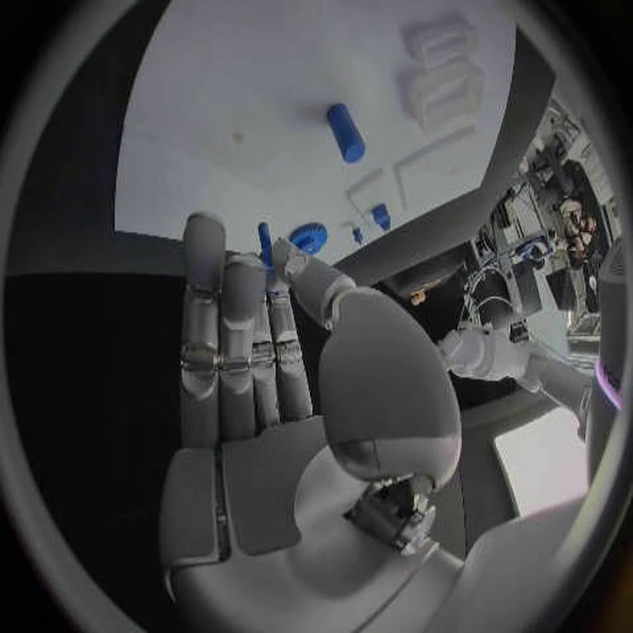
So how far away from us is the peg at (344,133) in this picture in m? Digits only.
0.092
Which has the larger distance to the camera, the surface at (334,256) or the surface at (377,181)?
surface at (334,256)
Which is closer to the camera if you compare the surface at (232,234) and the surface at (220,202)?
surface at (220,202)
